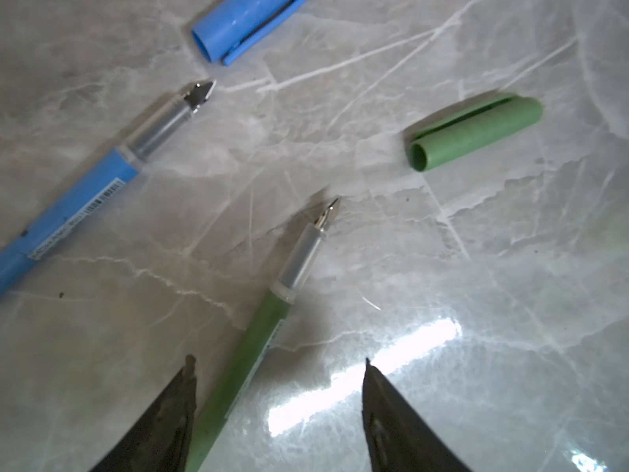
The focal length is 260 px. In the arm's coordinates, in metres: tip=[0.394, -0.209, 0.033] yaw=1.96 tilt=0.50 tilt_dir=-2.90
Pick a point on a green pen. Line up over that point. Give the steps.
Green pen: pixel (271, 311)
Spot straight below the gripper: (275, 358)
Error right in the picture ≈ -0.002 m
Error up in the picture ≈ 0.021 m
Picture right, in the arm's axes = (cos(yaw), sin(yaw)) = (cos(1.96), sin(1.96)) = (-0.379, 0.925)
Picture up, in the arm's axes = (-sin(yaw), cos(yaw)) = (-0.925, -0.379)
Move = error right · picture right + error up · picture up = -0.002 · (-0.379, 0.925) + 0.021 · (-0.925, -0.379) = (-0.019, -0.010) m
Goal = tip + move = (0.394, -0.209) + (-0.019, -0.010) = (0.375, -0.219) m
Distance to move = √((-0.019)² + (-0.010)²) = 0.021 m
Lined up before the move (within 0.02 m)? 0.021 ≥ 0.02, so no
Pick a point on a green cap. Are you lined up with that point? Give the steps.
Green cap: pixel (475, 135)
Spot straight below the gripper: (275, 358)
Error right in the picture ≈ 0.084 m
Error up in the picture ≈ 0.090 m
Picture right, in the arm's axes = (cos(yaw), sin(yaw)) = (cos(1.96), sin(1.96)) = (-0.379, 0.925)
Picture up, in the arm's axes = (-sin(yaw), cos(yaw)) = (-0.925, -0.379)
Move = error right · picture right + error up · picture up = 0.084 · (-0.379, 0.925) + 0.090 · (-0.925, -0.379) = (-0.115, 0.044) m
Goal = tip + move = (0.394, -0.209) + (-0.115, 0.044) = (0.279, -0.165) m
Distance to move = √((-0.115)² + 0.044²) = 0.123 m
Lined up (within 0.02 m)? 0.123 ≥ 0.02, so no
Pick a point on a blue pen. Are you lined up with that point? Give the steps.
Blue pen: pixel (45, 228)
Spot straight below the gripper: (275, 358)
Error right in the picture ≈ -0.085 m
Error up in the picture ≈ 0.053 m
Picture right, in the arm's axes = (cos(yaw), sin(yaw)) = (cos(1.96), sin(1.96)) = (-0.379, 0.925)
Picture up, in the arm's axes = (-sin(yaw), cos(yaw)) = (-0.925, -0.379)
Move = error right · picture right + error up · picture up = -0.085 · (-0.379, 0.925) + 0.053 · (-0.925, -0.379) = (-0.017, -0.099) m
Goal = tip + move = (0.394, -0.209) + (-0.017, -0.099) = (0.377, -0.308) m
Distance to move = √((-0.017)² + (-0.099)²) = 0.100 m
Lined up (within 0.02 m)? 0.100 ≥ 0.02, so no
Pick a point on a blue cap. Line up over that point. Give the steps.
Blue cap: pixel (242, 24)
Spot straight below the gripper: (275, 358)
Error right in the picture ≈ -0.013 m
Error up in the picture ≈ 0.126 m
Picture right, in the arm's axes = (cos(yaw), sin(yaw)) = (cos(1.96), sin(1.96)) = (-0.379, 0.925)
Picture up, in the arm's axes = (-sin(yaw), cos(yaw)) = (-0.925, -0.379)
Move = error right · picture right + error up · picture up = -0.013 · (-0.379, 0.925) + 0.126 · (-0.925, -0.379) = (-0.112, -0.060) m
Goal = tip + move = (0.394, -0.209) + (-0.112, -0.060) = (0.282, -0.269) m
Distance to move = √((-0.112)² + (-0.060)²) = 0.127 m
Lined up before the move (within 0.02 m)? 0.127 ≥ 0.02, so no
